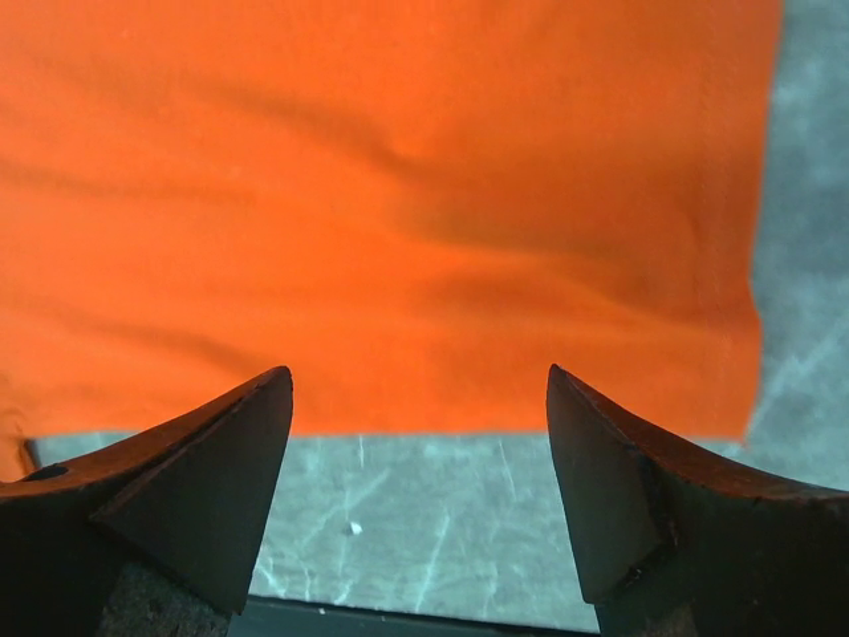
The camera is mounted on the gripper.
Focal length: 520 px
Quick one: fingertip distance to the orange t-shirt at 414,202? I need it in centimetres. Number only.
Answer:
7.1
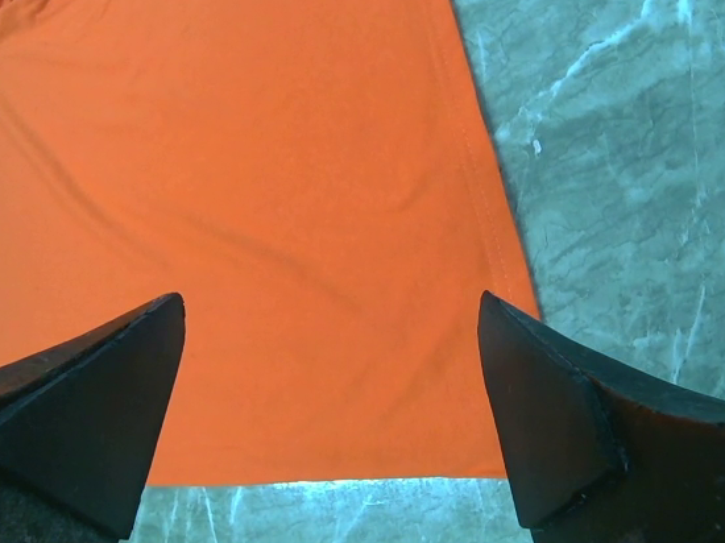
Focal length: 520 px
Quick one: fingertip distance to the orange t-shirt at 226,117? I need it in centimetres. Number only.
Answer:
24.8
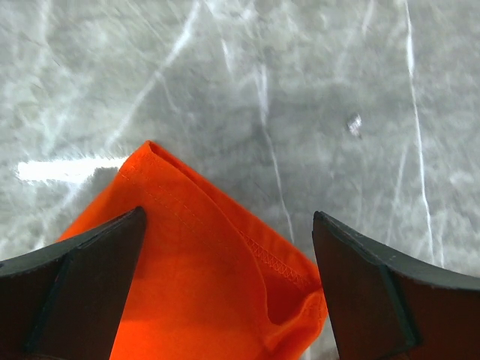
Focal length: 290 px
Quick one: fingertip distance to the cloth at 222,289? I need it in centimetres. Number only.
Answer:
4.5
